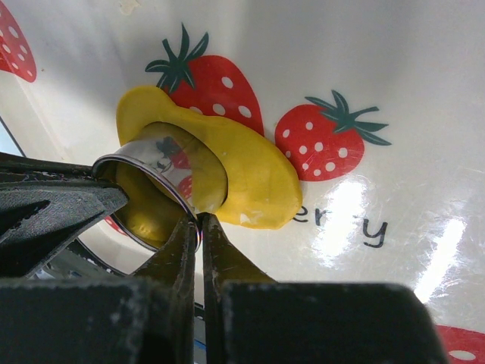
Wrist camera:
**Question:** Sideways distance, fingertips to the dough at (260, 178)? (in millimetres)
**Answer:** Right by 26 millimetres.

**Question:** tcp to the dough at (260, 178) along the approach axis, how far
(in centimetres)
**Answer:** ~1 centimetre.

